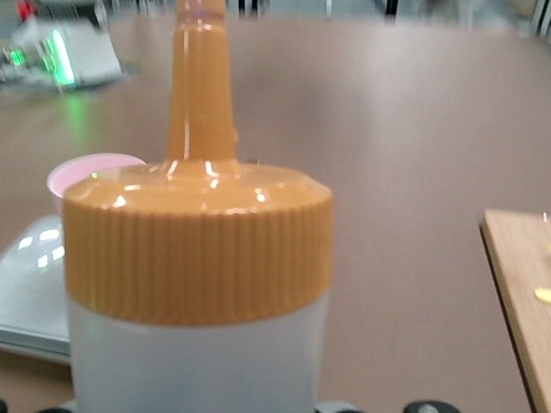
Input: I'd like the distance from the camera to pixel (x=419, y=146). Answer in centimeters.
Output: Approx. 69.8 cm
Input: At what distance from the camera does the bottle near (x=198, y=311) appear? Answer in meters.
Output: Approx. 0.076 m
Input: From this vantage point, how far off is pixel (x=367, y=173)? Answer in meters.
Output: Approx. 0.625 m
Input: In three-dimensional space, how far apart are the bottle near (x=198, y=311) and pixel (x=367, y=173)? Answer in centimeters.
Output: Approx. 56.7 cm
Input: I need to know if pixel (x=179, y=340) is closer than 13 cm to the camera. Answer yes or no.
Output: Yes
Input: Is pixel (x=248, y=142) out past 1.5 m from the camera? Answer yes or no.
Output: No
